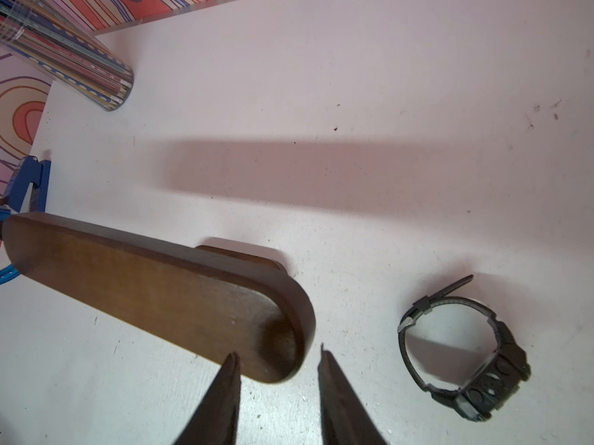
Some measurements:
Is the gripper to the left of the black watch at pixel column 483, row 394 in the image?
Answer: yes
What vertical jog, in the gripper's own frame, puts the fingertips in line with the black watch? No need to be exact. Say it as you would aloud.
Answer: down seven centimetres
how far ahead of the gripper tips is the black watch along its axis
No need to be exact. Say it as you would aloud.
Answer: three centimetres
